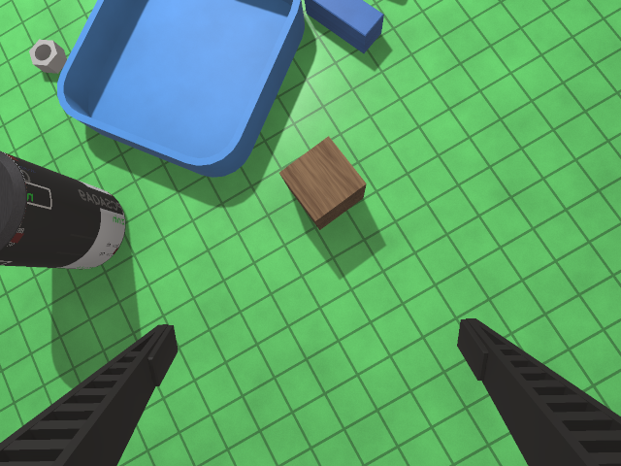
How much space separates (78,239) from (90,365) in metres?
0.119

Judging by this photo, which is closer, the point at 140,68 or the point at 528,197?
the point at 528,197

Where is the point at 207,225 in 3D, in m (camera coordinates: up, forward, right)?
(0.006, 0.319, -0.091)

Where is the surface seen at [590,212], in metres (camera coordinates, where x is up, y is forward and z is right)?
(0.017, 0.289, 0.224)

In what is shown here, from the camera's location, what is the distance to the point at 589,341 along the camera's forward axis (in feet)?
0.908

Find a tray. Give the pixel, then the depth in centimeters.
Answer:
(182,76), 33.7 centimeters

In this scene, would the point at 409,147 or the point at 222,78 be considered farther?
the point at 222,78

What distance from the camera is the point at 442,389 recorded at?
0.282m

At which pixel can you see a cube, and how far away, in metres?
[324, 183], 0.266 metres

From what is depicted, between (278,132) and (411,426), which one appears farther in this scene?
(278,132)

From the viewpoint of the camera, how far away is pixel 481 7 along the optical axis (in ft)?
1.053

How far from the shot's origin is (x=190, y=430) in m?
0.297

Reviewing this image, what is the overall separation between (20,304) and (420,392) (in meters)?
0.355

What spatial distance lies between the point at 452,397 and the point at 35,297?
36.8 cm

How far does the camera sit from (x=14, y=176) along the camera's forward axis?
0.725 feet

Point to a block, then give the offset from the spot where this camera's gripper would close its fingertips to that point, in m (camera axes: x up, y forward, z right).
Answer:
(348, 20), offset (0.215, 0.178, 0.030)

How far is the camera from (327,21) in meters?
0.323

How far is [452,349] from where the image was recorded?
286 mm

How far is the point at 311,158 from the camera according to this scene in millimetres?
269

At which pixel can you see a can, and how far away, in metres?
[54, 218], 0.243 metres

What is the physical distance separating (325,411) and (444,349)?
107 millimetres

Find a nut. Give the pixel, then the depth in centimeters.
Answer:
(46, 51), 35.3 centimeters
